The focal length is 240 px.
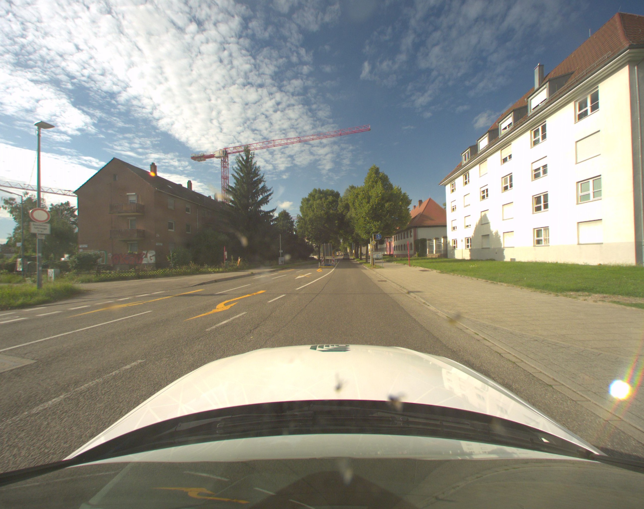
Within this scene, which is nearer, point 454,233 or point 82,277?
point 82,277

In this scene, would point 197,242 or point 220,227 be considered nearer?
point 197,242

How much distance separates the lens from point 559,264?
16384mm

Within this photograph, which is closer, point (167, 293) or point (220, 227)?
point (167, 293)

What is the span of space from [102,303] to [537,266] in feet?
73.9

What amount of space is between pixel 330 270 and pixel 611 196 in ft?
64.4

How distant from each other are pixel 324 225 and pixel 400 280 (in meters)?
42.8

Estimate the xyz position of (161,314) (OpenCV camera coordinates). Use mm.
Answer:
(-4563, 1673, 6658)

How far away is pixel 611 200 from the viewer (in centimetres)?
1424

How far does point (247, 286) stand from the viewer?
11980 mm

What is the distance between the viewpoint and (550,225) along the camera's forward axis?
60.4 feet

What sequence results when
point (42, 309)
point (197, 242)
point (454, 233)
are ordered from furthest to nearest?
point (454, 233)
point (197, 242)
point (42, 309)

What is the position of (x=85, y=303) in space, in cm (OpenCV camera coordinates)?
(-910, 186, 908)

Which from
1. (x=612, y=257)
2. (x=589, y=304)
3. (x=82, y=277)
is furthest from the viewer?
(x=82, y=277)

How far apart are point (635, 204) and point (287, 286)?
63.1ft

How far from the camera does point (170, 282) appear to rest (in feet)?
46.0

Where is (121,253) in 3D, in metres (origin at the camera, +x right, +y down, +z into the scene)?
(-23.50, 0.08, 27.61)

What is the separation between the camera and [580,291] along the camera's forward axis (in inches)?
300

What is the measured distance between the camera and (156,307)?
7.46m

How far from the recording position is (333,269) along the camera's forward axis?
992 inches

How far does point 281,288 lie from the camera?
1114cm

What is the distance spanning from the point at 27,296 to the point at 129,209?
20836 mm

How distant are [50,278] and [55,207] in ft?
221
